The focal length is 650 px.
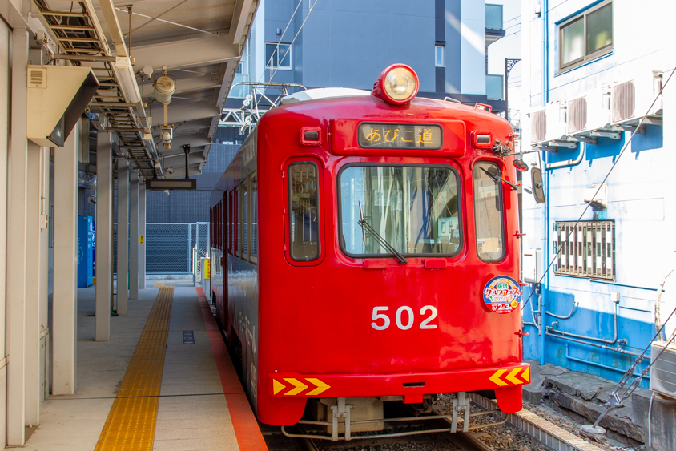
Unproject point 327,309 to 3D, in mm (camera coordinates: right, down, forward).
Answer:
(-75, 626, 4855)

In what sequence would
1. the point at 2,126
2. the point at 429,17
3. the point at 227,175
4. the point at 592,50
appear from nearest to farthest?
the point at 2,126 < the point at 227,175 < the point at 592,50 < the point at 429,17

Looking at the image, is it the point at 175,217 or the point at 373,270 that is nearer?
the point at 373,270

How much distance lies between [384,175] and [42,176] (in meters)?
2.77

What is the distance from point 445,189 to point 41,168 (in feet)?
10.4

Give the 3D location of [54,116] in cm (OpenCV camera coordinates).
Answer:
(-203, -78, 465)

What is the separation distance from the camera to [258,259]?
16.5ft

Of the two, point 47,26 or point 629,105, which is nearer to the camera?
point 47,26

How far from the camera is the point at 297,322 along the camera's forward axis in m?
4.85

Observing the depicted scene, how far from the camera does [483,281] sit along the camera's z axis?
5.14m

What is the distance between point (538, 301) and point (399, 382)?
6.88 metres

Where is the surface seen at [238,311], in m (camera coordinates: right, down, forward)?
(-1.06, 0.91, 6.94)

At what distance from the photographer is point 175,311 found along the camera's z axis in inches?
541

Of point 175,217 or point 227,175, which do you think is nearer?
point 227,175

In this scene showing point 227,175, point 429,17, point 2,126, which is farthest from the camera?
point 429,17

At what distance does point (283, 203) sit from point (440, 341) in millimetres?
1585

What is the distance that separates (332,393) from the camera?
474 centimetres

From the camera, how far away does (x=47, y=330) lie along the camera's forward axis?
614 cm

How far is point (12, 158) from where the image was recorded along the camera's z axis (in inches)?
178

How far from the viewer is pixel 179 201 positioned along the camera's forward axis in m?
25.2

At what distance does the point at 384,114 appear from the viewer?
16.4 ft

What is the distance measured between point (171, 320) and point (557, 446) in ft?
27.4

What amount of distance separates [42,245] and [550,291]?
8.10m
